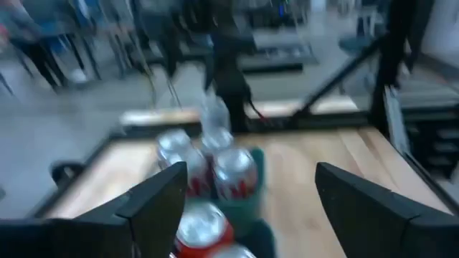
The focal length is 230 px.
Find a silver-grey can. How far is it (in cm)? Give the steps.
Location: (173, 140)
Edge pixels: (157, 155), (185, 132)
Size in the image = √((185 − 157)² + (155 − 132)²) = 36 px
Real size ≈ 6.3 cm
Distance from the camera = focal length × real size / size in the image = 230 × 6.3 / 36 = 40.2 cm
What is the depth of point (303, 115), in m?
0.59
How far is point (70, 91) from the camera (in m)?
4.10
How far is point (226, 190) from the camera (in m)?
0.34
